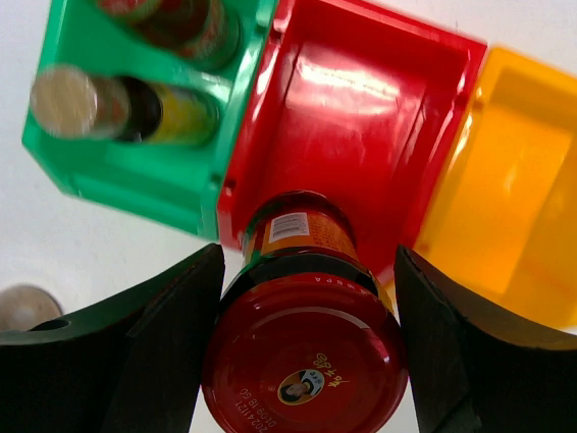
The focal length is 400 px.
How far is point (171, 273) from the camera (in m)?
0.109
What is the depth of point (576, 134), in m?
0.297
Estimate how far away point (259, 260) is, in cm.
13.0
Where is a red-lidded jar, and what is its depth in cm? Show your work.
Location: (304, 366)
Endpoints: (217, 322), (397, 322)
Span in pixels = 397 − 217 = 180 px
Actual span ≈ 5.3 cm
Distance = focal length × actual span ÷ span in pixels = 400 × 5.3 ÷ 180 = 11.8 cm
